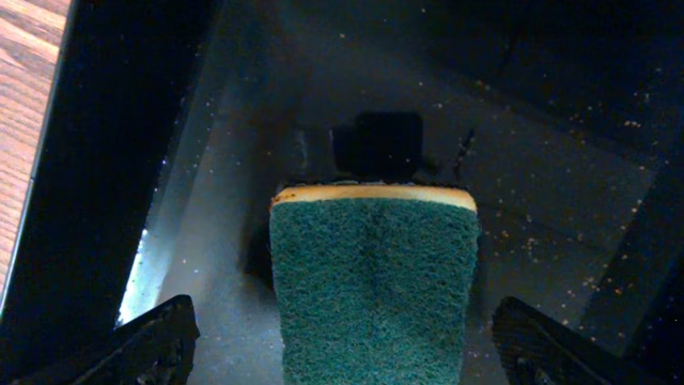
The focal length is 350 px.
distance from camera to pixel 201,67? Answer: Approximately 121 mm
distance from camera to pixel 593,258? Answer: Approximately 117 mm
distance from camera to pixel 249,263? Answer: Approximately 128 mm
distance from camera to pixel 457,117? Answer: Approximately 116 mm
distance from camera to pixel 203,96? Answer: Approximately 124 mm
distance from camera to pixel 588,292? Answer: Approximately 118 mm
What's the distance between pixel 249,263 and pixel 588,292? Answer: Approximately 120 mm
